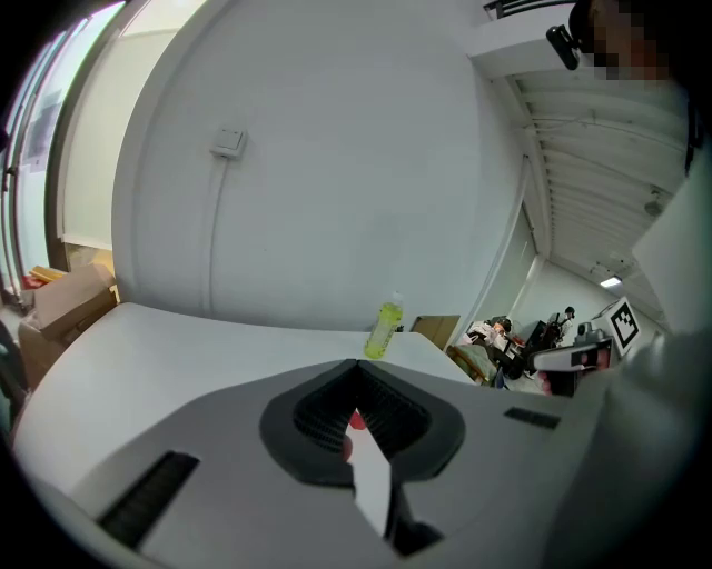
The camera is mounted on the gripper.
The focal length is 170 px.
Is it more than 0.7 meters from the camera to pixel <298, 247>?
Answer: no
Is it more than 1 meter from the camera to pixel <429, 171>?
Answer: no
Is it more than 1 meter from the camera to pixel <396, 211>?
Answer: no
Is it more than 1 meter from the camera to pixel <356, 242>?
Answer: no
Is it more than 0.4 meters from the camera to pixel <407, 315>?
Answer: yes
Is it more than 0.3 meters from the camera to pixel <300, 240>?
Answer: yes
